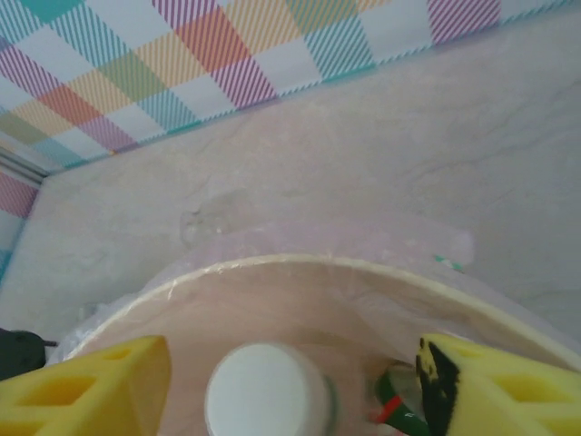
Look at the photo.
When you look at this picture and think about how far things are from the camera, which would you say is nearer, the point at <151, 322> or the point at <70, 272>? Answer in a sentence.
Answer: When the point at <151, 322> and the point at <70, 272> are compared by distance to the camera, the closer is the point at <151, 322>.
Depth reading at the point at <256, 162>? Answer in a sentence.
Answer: The point at <256, 162> has a depth from the camera of 57.5cm.
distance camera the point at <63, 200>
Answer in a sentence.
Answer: As far as I can tell, the point at <63, 200> is 80.1cm from the camera.
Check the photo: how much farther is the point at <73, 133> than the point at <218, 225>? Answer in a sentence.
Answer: Depth-wise, the point at <73, 133> exceeds the point at <218, 225> by 21.7cm.
